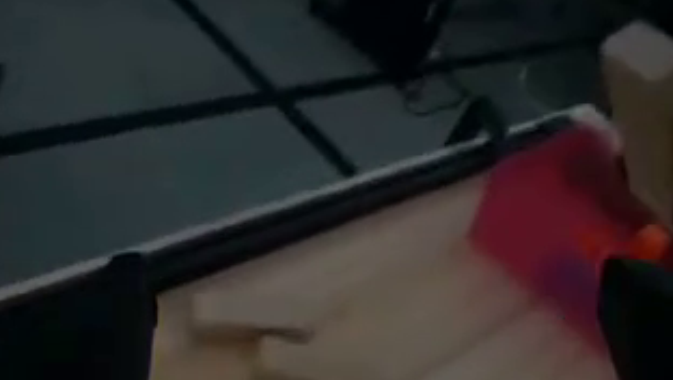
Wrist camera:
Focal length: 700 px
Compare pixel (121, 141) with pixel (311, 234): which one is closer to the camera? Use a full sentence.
Comparing pixel (121, 141) with pixel (311, 234), the nearer to the camera is pixel (311, 234).
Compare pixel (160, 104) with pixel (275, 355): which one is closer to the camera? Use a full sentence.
Comparing pixel (160, 104) with pixel (275, 355), the nearer to the camera is pixel (275, 355).
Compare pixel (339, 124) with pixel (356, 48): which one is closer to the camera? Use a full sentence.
Comparing pixel (339, 124) with pixel (356, 48), the nearer to the camera is pixel (339, 124).
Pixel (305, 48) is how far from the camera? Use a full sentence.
Looking through the camera, pixel (305, 48) is about 2.56m away.
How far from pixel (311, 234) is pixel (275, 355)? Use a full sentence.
A straight line from pixel (275, 355) to pixel (311, 234) would be 0.13m long.
